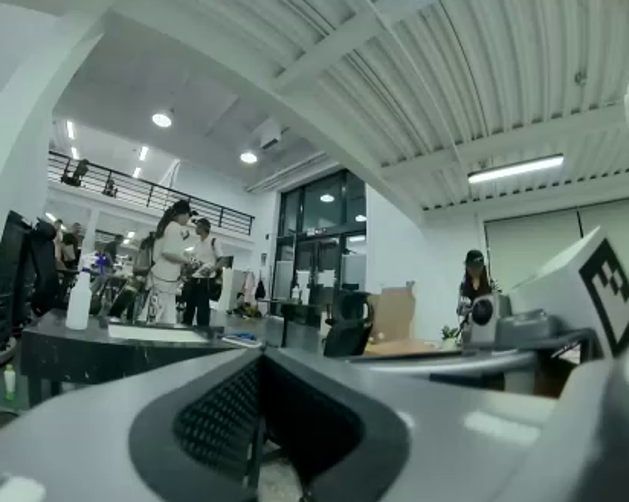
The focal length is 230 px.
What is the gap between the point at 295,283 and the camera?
6.613 meters

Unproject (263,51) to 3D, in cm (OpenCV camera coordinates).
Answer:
(-32.0, -152.9, 137.8)

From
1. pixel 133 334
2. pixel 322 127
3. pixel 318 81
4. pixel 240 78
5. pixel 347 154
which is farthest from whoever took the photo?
pixel 347 154

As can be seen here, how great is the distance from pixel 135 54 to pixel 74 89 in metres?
2.408

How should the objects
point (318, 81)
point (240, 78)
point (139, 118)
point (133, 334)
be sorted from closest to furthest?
point (133, 334) < point (240, 78) < point (318, 81) < point (139, 118)

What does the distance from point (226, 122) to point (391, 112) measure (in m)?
4.959

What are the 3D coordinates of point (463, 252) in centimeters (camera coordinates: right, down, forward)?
(268.3, 4.5, 395.7)

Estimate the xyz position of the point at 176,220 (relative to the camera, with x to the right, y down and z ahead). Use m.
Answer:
(-1.178, -0.261, 1.734)

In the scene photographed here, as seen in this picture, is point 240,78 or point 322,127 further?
point 322,127

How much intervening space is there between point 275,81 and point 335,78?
507 millimetres

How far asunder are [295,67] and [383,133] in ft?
4.095

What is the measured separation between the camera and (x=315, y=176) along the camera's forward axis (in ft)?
21.412

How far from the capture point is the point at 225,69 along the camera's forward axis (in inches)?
50.60

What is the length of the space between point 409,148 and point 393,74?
1113mm

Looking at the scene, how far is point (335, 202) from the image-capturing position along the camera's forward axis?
635.4 centimetres

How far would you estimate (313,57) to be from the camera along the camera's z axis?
137.2cm

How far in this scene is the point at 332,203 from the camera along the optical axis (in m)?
6.396

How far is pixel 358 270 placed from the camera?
18.209ft

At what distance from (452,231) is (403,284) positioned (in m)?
1.347

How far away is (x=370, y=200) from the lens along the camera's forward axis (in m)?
5.233

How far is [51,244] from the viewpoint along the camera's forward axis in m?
1.190

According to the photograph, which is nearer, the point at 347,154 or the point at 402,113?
the point at 402,113
